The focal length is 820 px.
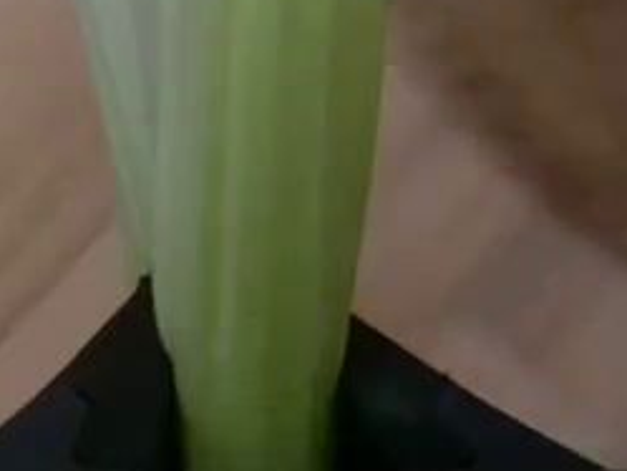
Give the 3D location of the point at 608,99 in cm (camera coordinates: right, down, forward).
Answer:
(6.3, -3.0, 19.0)

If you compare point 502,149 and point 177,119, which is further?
point 502,149

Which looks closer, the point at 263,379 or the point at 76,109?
the point at 263,379

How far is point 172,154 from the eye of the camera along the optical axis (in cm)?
7.4

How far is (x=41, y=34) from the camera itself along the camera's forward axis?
7.34 inches

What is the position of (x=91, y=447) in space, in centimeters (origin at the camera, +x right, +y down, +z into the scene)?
(-1.7, 1.6, 6.2)

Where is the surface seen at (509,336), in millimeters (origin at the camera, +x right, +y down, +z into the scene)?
(41, 21, 187)

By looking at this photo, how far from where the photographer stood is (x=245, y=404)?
0.236 ft

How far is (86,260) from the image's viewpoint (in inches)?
7.19

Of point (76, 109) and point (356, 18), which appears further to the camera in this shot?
point (76, 109)

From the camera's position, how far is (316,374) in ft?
0.244

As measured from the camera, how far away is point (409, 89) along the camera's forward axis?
0.190m

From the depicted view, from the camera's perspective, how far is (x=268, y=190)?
0.233 ft

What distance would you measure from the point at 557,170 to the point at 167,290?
5.23 inches

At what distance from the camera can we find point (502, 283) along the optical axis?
0.617 feet

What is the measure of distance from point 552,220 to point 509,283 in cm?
1.7

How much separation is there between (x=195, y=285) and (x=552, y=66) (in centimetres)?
14.0

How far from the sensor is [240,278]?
71mm

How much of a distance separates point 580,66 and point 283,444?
5.62 inches
